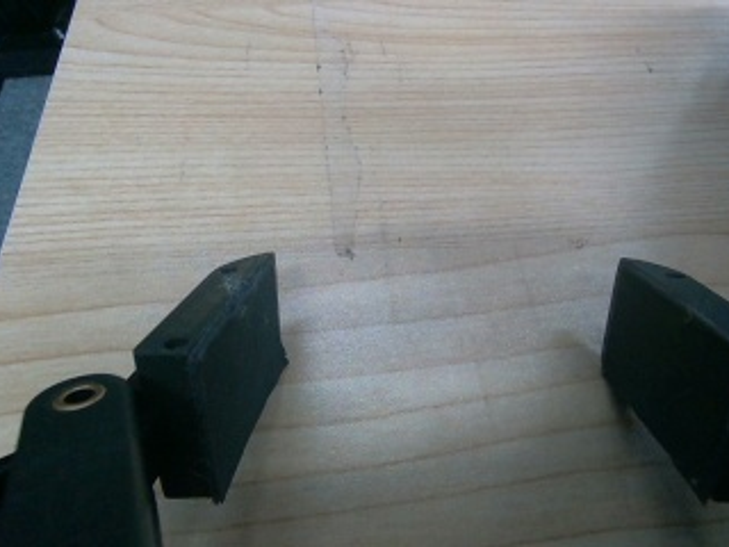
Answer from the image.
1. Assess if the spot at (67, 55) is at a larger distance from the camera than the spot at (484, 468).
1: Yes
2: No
1
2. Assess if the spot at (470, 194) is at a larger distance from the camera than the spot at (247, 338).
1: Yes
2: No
1
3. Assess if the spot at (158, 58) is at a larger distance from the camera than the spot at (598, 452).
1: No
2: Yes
2
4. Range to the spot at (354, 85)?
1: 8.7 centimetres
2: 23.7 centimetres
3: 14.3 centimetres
3
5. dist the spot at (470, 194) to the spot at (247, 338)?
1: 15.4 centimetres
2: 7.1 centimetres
2
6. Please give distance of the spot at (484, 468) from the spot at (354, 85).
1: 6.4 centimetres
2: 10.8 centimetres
2
